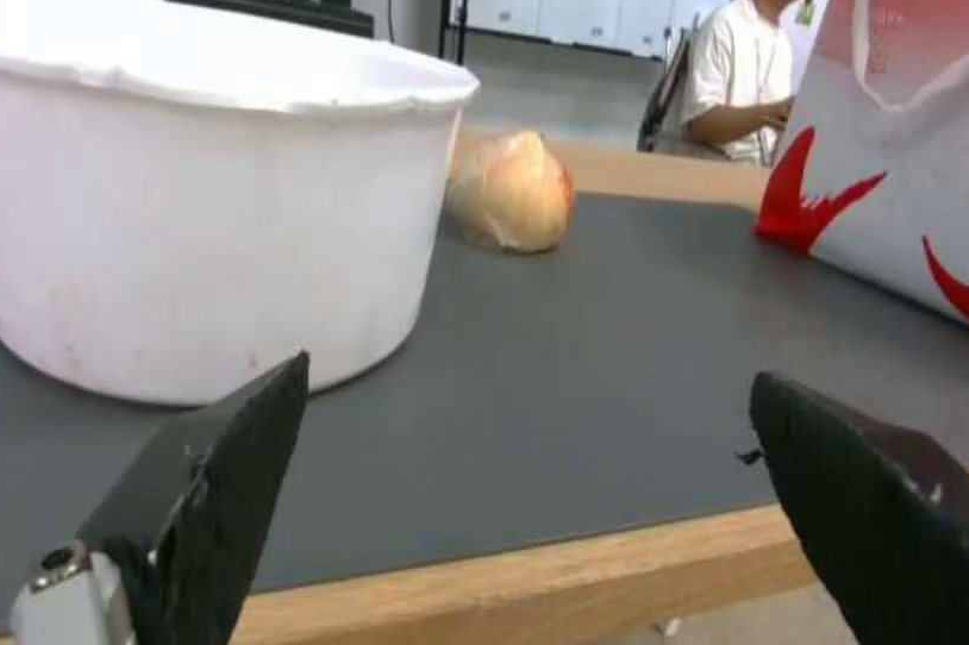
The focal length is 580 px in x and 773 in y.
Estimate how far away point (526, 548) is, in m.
0.212
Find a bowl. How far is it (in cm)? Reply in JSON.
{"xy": [185, 198], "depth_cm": 20.0}
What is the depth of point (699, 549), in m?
0.226
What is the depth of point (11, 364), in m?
0.239
